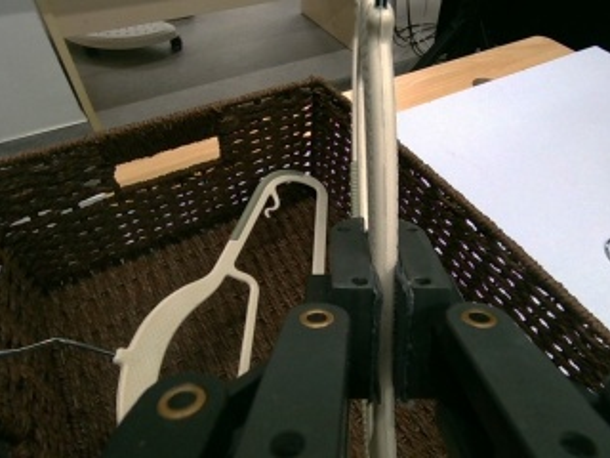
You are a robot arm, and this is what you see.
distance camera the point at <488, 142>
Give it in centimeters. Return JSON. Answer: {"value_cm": 49.0}
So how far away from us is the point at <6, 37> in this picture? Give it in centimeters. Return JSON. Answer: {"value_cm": 109.8}
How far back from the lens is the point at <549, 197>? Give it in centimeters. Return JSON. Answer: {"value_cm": 42.9}
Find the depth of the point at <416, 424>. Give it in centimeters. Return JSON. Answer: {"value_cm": 27.4}
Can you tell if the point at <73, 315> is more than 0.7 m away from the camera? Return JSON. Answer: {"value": false}
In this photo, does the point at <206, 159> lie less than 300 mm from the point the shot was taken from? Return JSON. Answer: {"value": false}
